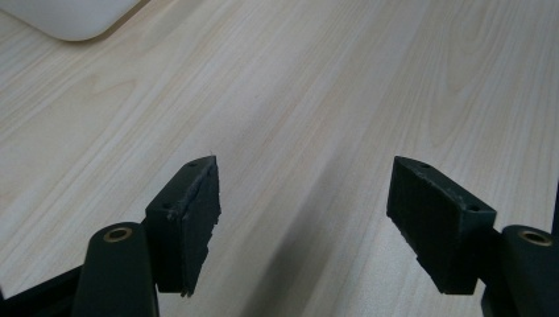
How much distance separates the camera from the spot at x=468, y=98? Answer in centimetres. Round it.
Around 18 cm.
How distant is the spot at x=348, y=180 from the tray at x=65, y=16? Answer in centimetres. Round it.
Estimated: 20 cm.
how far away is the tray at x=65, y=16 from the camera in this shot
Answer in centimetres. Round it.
18 cm, roughly.
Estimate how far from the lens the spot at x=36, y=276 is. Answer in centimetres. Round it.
The spot at x=36, y=276 sits about 12 cm away.
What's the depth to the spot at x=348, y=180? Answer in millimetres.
About 150 mm.
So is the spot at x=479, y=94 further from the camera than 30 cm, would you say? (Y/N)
N
